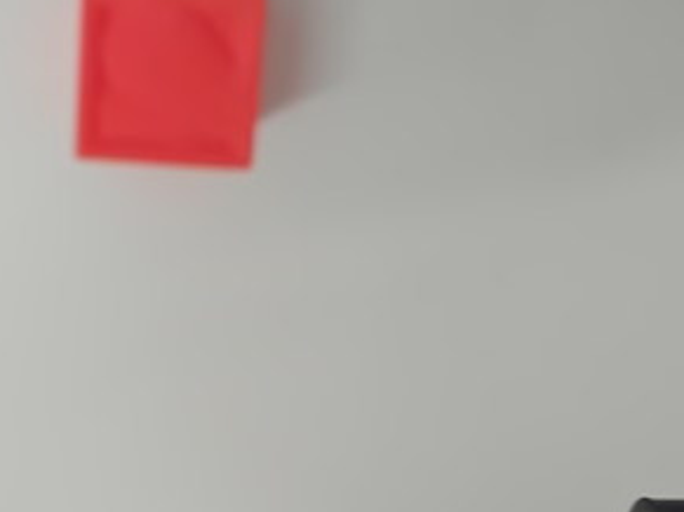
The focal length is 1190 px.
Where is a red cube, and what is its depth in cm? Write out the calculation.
Pixel: (170, 76)
Edges: (82, 61), (258, 72)
Size in the image = sqrt((258 - 82)^2 + (72 - 61)^2) = 176 px
Actual size ≈ 5.3 cm
Distance = focal length * actual size / size in the image = 1190 * 5.3 / 176 = 35.8 cm
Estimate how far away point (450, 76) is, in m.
0.41
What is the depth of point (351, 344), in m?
0.43
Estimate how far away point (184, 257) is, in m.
0.42
